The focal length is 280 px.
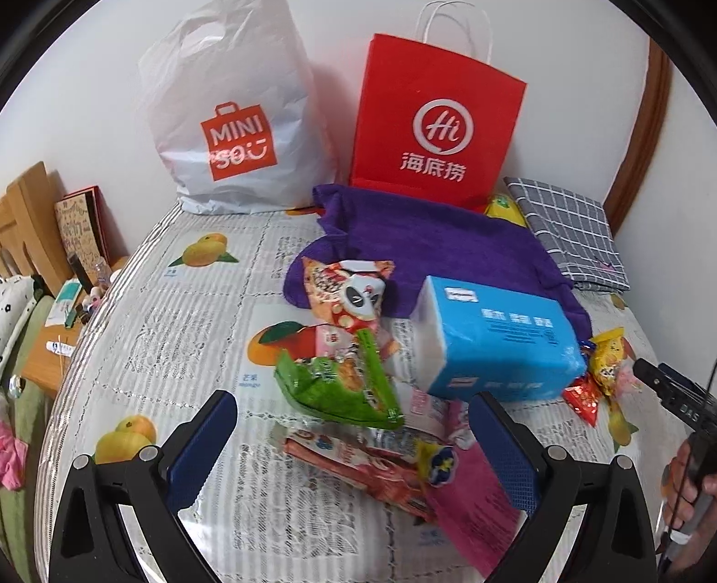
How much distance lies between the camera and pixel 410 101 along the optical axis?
304 millimetres

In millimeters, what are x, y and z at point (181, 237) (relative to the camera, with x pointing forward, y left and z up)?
(311, 230, 74)

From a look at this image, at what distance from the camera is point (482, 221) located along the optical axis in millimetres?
411

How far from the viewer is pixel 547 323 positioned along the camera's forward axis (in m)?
0.208

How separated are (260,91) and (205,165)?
0.121m

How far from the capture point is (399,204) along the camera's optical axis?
0.398 meters

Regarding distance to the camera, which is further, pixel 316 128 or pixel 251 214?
pixel 251 214

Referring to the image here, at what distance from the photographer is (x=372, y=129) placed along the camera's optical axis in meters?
0.336

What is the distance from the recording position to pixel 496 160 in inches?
14.11

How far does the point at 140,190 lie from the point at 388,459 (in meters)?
0.643

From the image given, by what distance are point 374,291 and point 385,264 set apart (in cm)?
3.7

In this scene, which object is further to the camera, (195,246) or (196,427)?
(195,246)

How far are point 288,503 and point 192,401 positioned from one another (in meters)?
0.103

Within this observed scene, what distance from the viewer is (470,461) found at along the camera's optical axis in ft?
0.394

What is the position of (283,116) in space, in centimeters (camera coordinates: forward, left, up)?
(27.8, 8.6, 20.8)

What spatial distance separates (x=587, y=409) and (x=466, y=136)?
369mm

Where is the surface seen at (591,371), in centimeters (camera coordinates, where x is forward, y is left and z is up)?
(22.1, -25.8, -8.1)

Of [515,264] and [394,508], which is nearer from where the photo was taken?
[394,508]

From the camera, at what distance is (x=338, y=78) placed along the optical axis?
0.359 meters

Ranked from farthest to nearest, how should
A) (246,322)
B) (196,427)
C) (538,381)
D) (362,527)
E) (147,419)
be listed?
(246,322)
(538,381)
(147,419)
(362,527)
(196,427)

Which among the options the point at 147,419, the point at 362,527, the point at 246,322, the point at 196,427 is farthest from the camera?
the point at 246,322

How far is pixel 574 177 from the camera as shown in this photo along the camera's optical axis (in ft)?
1.578

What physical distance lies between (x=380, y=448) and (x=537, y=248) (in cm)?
39.1
